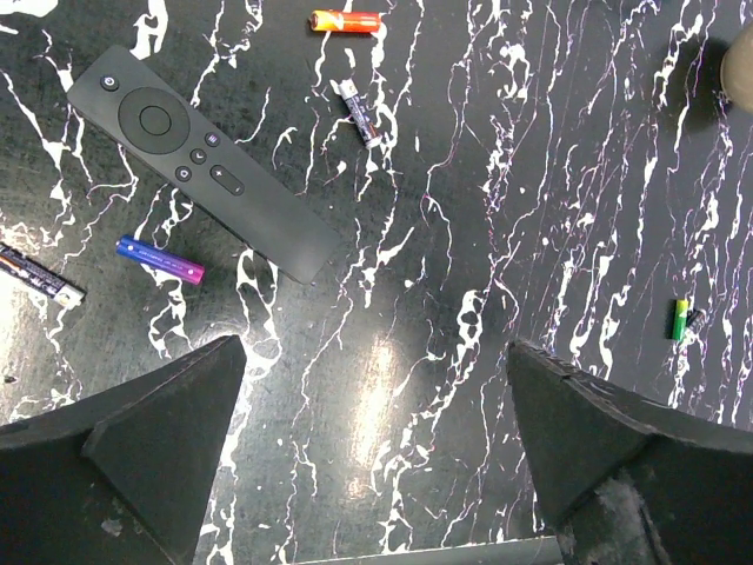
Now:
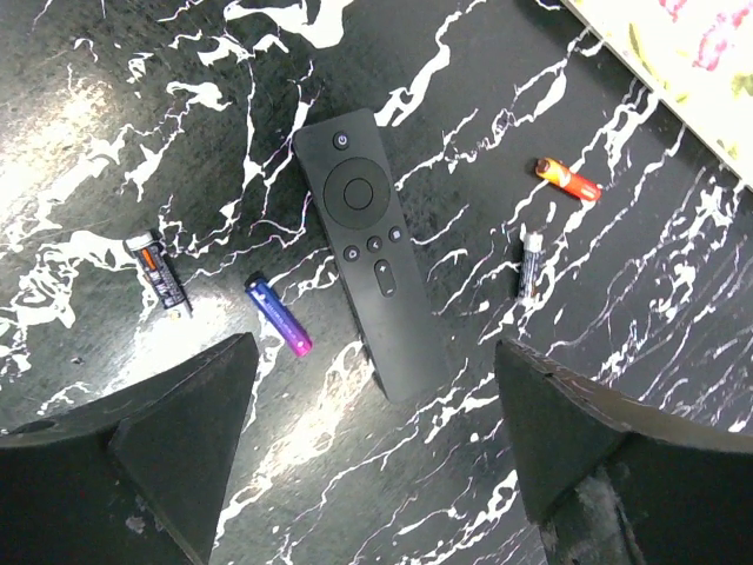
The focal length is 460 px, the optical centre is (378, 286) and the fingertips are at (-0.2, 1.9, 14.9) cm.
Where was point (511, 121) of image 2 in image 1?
out of view
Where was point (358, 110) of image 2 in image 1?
[107, 49]
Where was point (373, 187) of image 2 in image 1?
[165, 109]
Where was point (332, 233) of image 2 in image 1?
[155, 165]
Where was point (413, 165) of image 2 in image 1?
[197, 77]
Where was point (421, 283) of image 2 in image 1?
[267, 171]
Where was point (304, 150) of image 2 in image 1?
[82, 106]
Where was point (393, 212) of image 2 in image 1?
[198, 122]
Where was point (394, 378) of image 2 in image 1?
[293, 261]
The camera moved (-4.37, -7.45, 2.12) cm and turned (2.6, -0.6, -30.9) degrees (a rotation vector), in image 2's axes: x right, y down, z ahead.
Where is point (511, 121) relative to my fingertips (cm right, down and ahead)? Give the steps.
Same point in image 1: out of view, so can't triangulate
Estimated depth ≈ 24.3 cm
Right of the camera = (x − centre x) × depth ÷ focal length = (511 − 378) × 24.3 ÷ 460 = 7.0 cm
Down from the camera = (y − centre y) × depth ÷ focal length = (121 − 286) × 24.3 ÷ 460 = -8.7 cm
Offset = (right, down, depth) − fingertips = (7.0, -8.7, 24.3) − (-0.2, 1.9, 14.9) = (7.2, -10.6, 9.4) cm
Would the fingertips close on that exact spot? no
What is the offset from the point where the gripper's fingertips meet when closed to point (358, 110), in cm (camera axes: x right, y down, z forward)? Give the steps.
Same point in image 1: (107, 49)
Lens distortion: small
Without the rotation = (107, 49) rotated by (-2.6, 0.6, 30.9) degrees = (270, -25)
Shift in y = -25 − 110 = -135 px
Pixels from centre = -25 − 286 = -311 px
Depth = (focal length × move down − pixels from centre × move ahead) ÷ shift = (460 × (-7.45) − (-311) × 2.12) ÷ (-135) = (-3427 − (-659.32)) ÷ (-135) = -2767.68 ÷ (-135) = 20.5 cm
Right of the camera = (x − centre x) × depth ÷ focal length = (358 − 378) × 20.5 ÷ 460 = -0.9 cm
Down from the camera = (y − centre y) × depth ÷ focal length = (110 − 286) × 20.5 ÷ 460 = -7.8 cm
Offset = (right, down, depth) − fingertips = (-0.9, -7.8, 20.5) − (-0.2, 1.9, 14.9) = (-0.7, -9.7, 5.6) cm
Would the fingertips close on that exact spot? no
